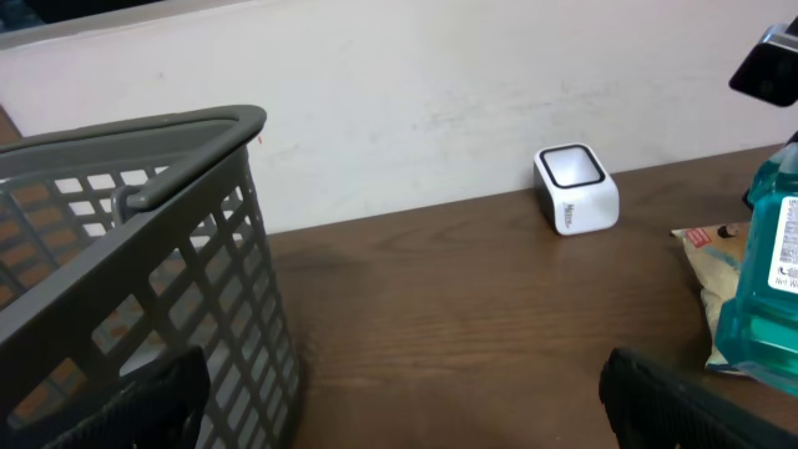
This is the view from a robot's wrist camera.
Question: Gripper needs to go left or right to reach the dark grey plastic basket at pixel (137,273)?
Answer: That's left.

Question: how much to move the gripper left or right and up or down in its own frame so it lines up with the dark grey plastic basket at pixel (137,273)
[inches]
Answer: You'd move 4.6 inches to the left and 1.0 inches down.

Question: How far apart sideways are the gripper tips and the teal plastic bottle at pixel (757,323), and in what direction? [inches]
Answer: Maybe 6.8 inches to the right.

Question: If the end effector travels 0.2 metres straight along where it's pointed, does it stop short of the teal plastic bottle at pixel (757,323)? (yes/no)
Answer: no

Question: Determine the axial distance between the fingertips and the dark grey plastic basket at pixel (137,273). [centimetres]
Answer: Close to 8.0 centimetres.

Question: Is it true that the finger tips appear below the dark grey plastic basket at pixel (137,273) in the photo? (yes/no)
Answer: Yes.

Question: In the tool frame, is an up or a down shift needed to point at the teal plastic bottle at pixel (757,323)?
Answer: To aim directly at the teal plastic bottle at pixel (757,323), the end effector must shift, in its own frame, down.

